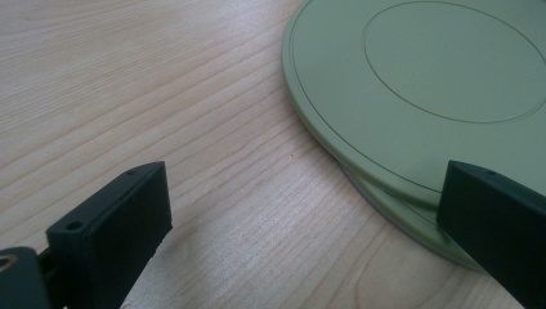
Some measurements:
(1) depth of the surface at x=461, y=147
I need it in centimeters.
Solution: About 9.9 centimeters.
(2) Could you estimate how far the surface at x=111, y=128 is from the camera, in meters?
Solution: The surface at x=111, y=128 sits about 0.130 meters away.
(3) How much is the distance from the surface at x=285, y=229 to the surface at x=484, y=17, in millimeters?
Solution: Roughly 158 millimeters.
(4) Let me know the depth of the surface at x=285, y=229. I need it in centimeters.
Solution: The camera is 10.8 centimeters from the surface at x=285, y=229.
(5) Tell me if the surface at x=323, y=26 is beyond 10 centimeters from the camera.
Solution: Yes
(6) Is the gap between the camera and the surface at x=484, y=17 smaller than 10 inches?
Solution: Yes
